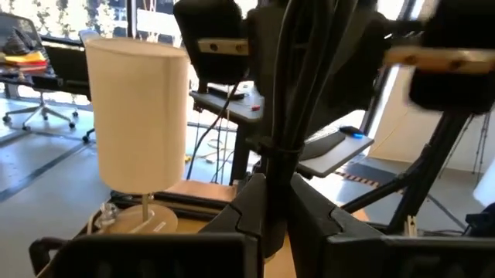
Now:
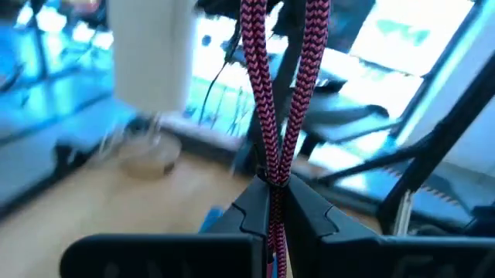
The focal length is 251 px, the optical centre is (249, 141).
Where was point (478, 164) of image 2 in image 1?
hidden
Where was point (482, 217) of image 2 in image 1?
[475, 224]
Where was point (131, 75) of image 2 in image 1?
[124, 154]
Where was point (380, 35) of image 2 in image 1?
hidden
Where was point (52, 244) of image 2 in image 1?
out of view
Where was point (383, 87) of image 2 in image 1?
hidden
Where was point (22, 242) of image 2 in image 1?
out of view
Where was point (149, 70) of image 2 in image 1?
[144, 146]
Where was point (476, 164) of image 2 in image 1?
hidden
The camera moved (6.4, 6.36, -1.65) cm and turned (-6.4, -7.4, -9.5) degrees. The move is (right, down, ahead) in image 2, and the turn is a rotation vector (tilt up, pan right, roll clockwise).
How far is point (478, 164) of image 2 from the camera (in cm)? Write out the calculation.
Same point in image 1: hidden, so can't triangulate
Depth by eye ≈ 291.5 cm
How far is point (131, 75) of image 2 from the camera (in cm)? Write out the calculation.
Same point in image 1: (124, 154)
Lens distortion: small
Without the rotation = (124, 154) rotated by (6.4, 7.4, 9.5) degrees = (163, 109)
Disparity in y = 109 − 75 = 34 px
Pixels from centre = 109 − 141 = -32 px
Depth = (focal length × move down − pixels from centre × move ahead) / disparity = (251 × 6.36 − (-32) × (-1.65)) / 34 = (1596.36 − 52.8) / 34 = 1543.56 / 34 = 45.4 cm
